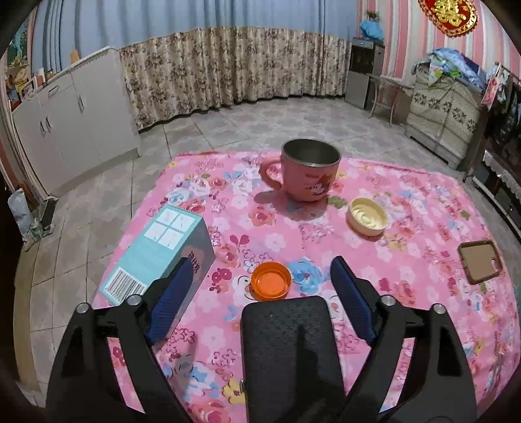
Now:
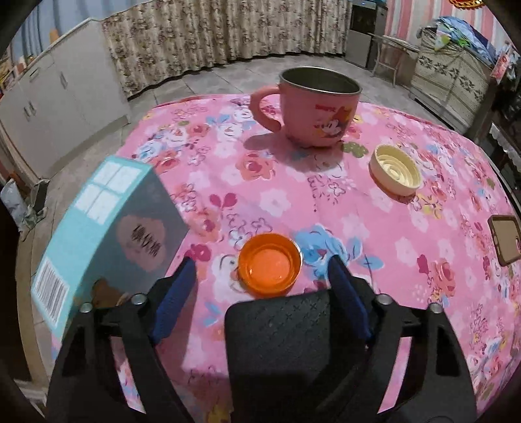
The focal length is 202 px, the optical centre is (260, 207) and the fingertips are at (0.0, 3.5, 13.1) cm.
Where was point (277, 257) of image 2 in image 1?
[276, 277]
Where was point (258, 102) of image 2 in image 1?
[265, 169]
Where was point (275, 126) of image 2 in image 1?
[277, 186]
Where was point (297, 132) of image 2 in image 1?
[293, 191]
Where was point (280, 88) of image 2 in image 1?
[281, 159]
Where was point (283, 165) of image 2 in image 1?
[282, 215]
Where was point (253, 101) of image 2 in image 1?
[261, 168]
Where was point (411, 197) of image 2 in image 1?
[379, 236]
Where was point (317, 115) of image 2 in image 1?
[307, 180]
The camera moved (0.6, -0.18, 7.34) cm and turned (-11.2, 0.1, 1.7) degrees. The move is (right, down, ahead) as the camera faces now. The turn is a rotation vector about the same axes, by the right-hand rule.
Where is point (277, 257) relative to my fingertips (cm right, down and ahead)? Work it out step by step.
Same point in image 1: (276, 277)
Lens distortion: too large to triangulate
Estimated depth ~ 12.9 cm
Right of the camera = (x - centre x) * depth / focal length = (277 - 260) * 12.9 / 202 = 1.1 cm
Down from the camera = (y - centre y) * depth / focal length = (257 - 207) * 12.9 / 202 = 3.2 cm
Offset = (right, down, depth) - fingertips = (1.1, 3.2, 12.9) - (0.0, 3.5, 13.1) = (1.1, -0.3, -0.2) cm
Would the fingertips close on that exact spot? yes
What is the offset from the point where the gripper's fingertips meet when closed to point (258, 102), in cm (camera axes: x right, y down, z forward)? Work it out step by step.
Same point in image 1: (265, 169)
Lens distortion: too large to triangulate
Estimated depth ~ 16.7 cm
Right of the camera ~ -0.1 cm
Down from the camera ~ -9.5 cm
Offset = (right, down, depth) - fingertips = (-0.1, -9.5, 16.7) - (0.0, 3.5, 13.1) = (-0.1, -13.0, 3.6) cm
Would the fingertips close on that exact spot? no
